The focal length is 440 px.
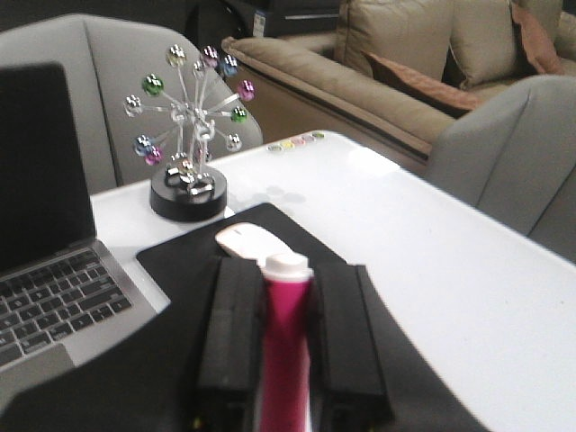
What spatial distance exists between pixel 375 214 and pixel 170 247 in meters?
0.304

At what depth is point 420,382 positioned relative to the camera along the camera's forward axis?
7.5 cm

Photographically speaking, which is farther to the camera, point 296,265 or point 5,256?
point 5,256

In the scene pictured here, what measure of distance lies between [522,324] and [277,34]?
1.490m

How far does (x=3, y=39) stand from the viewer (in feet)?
2.174

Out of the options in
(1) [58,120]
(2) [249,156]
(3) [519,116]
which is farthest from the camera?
(3) [519,116]

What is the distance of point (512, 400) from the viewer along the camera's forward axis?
43.3cm

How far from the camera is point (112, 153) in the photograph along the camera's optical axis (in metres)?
0.801

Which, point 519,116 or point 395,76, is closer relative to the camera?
point 519,116

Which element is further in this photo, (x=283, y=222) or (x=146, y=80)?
(x=283, y=222)

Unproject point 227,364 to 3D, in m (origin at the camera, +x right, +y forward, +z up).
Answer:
(-0.011, 0.079, -0.030)

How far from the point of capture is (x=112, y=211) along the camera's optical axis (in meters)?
0.584

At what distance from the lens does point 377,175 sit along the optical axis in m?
0.762

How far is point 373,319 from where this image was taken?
0.091m

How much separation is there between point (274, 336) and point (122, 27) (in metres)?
0.779

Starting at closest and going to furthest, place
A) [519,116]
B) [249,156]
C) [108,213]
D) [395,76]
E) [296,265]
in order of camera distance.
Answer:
1. [296,265]
2. [108,213]
3. [249,156]
4. [519,116]
5. [395,76]

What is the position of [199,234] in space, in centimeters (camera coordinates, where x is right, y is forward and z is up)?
(-11.5, 56.7, -4.9)

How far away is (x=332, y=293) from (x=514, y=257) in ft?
2.005

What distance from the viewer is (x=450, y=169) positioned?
0.946 m

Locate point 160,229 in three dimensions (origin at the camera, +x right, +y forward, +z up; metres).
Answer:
(-0.164, 0.567, -0.044)

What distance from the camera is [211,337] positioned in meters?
0.085

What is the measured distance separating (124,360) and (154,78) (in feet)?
1.495

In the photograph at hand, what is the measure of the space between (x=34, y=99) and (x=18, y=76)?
0.95 inches
